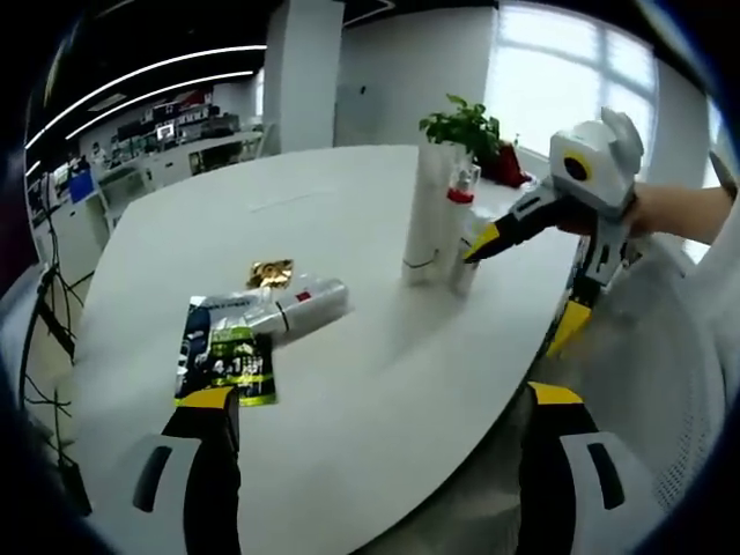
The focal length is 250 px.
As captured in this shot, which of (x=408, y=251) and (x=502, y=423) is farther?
(x=408, y=251)

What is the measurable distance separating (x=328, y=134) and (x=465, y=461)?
10.941 feet

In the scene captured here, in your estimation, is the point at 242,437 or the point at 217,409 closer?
the point at 217,409

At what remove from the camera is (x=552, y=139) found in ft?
0.447

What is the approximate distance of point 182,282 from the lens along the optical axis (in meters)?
0.296

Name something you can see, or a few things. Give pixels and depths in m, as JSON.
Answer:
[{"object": "white table", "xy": [382, 359], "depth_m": 0.246}, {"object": "red-collared pump bottle", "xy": [465, 200], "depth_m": 0.285}, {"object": "small white bottle", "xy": [465, 273], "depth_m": 0.305}, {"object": "potted plant", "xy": [463, 121], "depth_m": 0.801}, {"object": "gold packet", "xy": [269, 273], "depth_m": 0.333}, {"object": "tall white tube", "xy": [428, 214], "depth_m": 0.276}]

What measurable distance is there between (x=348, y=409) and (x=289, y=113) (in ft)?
9.829

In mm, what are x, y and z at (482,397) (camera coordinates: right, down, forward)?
(110, 123, 214)

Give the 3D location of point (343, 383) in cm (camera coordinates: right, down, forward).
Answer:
(-3.0, 10.1, 22.0)

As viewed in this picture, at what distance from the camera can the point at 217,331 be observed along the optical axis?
0.240 metres

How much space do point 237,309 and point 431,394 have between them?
24.5cm

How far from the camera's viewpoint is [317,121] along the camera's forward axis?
2.522 metres

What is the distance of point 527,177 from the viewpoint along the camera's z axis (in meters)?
0.887

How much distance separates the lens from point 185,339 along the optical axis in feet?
0.728

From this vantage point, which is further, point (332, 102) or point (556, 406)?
point (332, 102)

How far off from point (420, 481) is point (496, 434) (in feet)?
0.309

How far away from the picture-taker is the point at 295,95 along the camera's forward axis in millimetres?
2115

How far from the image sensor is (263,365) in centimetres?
22.0
